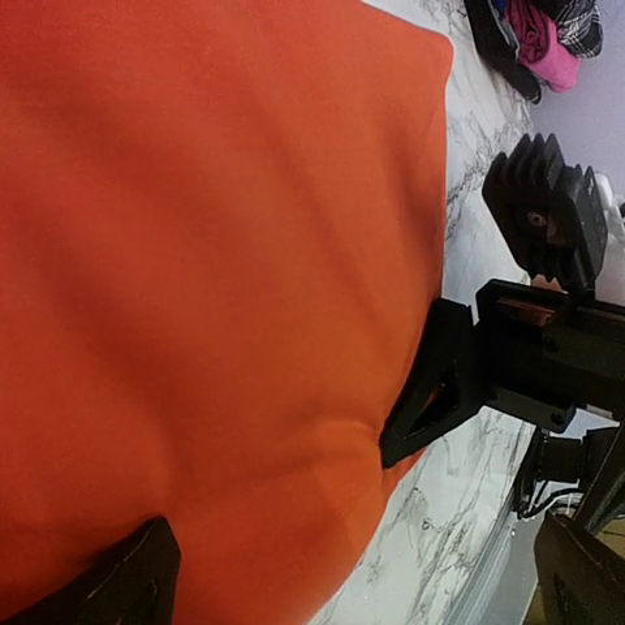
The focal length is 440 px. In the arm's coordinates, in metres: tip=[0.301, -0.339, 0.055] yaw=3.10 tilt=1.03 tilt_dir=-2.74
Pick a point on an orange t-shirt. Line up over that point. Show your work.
Orange t-shirt: at (185, 195)
Spot straight below the gripper: (248, 509)
Gap right in the picture ≈ -0.018 m
Gap up in the picture ≈ 0.082 m
Picture right, in the arm's axes = (cos(yaw), sin(yaw)) = (cos(3.10), sin(3.10)) = (-0.999, 0.042)
Picture up, in the arm's axes = (-sin(yaw), cos(yaw)) = (-0.042, -0.999)
Move = gap right × picture right + gap up × picture up = -0.018 × (-0.999, 0.042) + 0.082 × (-0.042, -0.999) = (0.015, -0.083) m
Target = tip + move = (0.301, -0.339) + (0.015, -0.083) = (0.316, -0.422) m
Distance to move = √(0.015² + (-0.083)²) = 0.084 m
Lined up to begin with (within 0.02 m)? 0.084 ≥ 0.02, so no
